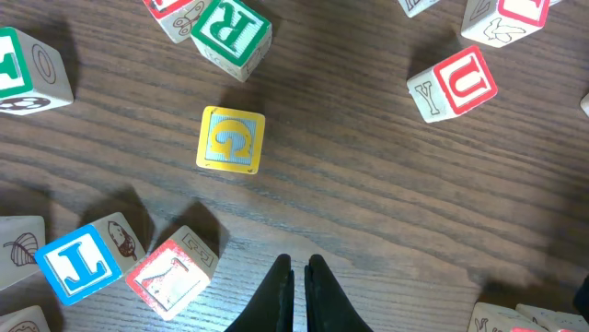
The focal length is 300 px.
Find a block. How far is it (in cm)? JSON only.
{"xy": [35, 90], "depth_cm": 13.7}
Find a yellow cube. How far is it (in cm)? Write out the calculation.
Location: (232, 127)
Endpoints: (199, 135), (261, 144)
Span in the image = sqrt((261 - 199)^2 + (144 - 135)^2) = 63 px
True span ≈ 3.0 cm
Distance from the camera = focal length * true span / span in the image = 300 * 3.0 / 63 = 14.3 cm
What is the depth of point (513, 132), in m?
0.197
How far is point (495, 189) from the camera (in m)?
0.197
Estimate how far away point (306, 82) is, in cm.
18.0
